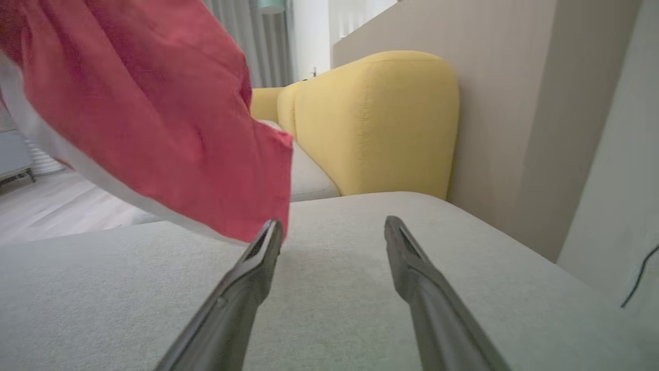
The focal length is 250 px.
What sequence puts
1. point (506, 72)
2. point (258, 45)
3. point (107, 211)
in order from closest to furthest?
1. point (506, 72)
2. point (107, 211)
3. point (258, 45)

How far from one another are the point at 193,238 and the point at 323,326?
0.840ft

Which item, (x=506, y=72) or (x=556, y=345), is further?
(x=506, y=72)

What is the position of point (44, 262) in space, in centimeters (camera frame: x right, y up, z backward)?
(-41.5, -8.1, -34.9)

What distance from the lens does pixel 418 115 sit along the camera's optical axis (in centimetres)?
64.3

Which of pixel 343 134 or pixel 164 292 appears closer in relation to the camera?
pixel 164 292

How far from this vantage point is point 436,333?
0.204 ft

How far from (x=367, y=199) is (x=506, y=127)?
1.229 ft

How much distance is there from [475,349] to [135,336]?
0.958 ft

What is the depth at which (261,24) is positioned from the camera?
319.5 cm

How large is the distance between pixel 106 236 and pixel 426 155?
2.367 feet

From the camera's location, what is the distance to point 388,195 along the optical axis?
1.896 ft

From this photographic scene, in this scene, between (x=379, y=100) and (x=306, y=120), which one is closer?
(x=379, y=100)

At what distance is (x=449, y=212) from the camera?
1.577 feet

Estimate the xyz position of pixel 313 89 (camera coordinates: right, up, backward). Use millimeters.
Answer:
(-71, 493, -1076)

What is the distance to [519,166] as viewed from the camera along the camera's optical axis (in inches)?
22.35

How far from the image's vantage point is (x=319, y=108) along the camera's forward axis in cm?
96.1

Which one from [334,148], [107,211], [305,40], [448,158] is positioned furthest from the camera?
[305,40]

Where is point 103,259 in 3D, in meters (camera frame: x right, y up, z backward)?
(-0.316, -0.074, -0.345)

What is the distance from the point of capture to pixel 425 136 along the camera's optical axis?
2.192ft

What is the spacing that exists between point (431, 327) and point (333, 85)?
0.839 meters

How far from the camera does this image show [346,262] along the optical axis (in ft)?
1.066

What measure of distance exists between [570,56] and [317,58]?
193.6 cm
